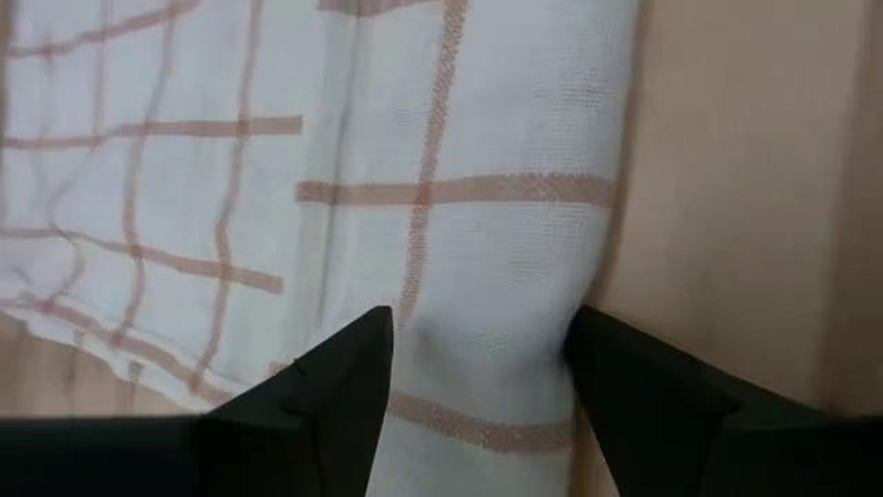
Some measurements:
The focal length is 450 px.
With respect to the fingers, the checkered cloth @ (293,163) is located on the left.
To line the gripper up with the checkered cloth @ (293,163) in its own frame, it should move 6.1 centimetres to the left and 3.3 centimetres up.
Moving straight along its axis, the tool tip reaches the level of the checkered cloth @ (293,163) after 5.4 centimetres.
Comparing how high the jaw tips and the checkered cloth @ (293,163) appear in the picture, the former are lower.
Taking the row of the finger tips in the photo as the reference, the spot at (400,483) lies below it.
